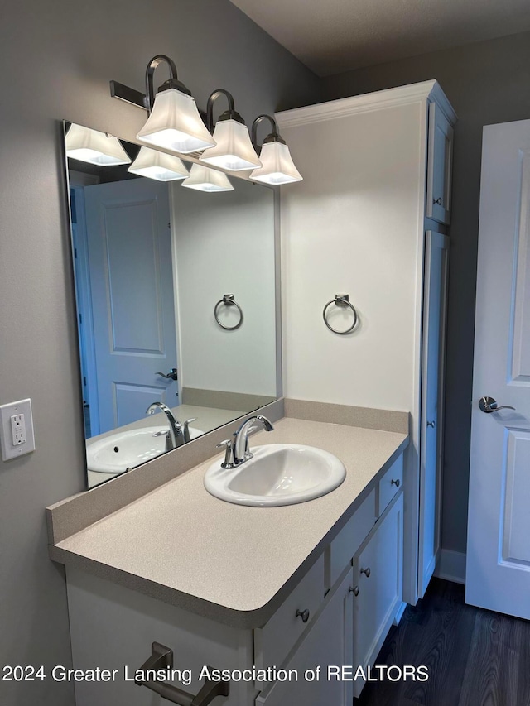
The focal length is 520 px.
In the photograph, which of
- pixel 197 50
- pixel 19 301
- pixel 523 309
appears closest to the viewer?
pixel 19 301

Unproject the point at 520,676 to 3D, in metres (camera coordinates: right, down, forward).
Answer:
(0.94, 1.19, 1.90)

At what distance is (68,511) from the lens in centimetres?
129

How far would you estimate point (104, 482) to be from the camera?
4.56ft

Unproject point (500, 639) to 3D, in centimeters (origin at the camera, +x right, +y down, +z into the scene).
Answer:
(95, 116, 209)

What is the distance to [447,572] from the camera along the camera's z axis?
2.53 m

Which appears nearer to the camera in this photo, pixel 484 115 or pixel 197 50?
pixel 197 50

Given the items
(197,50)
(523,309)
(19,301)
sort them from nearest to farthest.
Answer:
(19,301) → (197,50) → (523,309)

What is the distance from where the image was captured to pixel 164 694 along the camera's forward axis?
3.72 feet

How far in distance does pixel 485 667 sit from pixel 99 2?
2504 millimetres

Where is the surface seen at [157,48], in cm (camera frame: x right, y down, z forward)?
(-32, -90, 153)

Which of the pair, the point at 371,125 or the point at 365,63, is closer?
the point at 371,125

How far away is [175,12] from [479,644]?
253 centimetres

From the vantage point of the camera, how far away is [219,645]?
108 cm

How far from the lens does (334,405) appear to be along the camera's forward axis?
7.27ft

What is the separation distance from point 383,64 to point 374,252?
1009mm

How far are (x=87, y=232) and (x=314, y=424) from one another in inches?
49.9

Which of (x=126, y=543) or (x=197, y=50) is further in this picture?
(x=197, y=50)

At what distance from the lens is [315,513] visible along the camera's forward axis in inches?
54.6

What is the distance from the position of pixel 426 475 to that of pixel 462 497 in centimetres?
48

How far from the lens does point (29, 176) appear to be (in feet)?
3.85

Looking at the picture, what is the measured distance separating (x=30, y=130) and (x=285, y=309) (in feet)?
4.29

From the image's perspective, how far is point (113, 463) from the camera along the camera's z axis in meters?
1.44
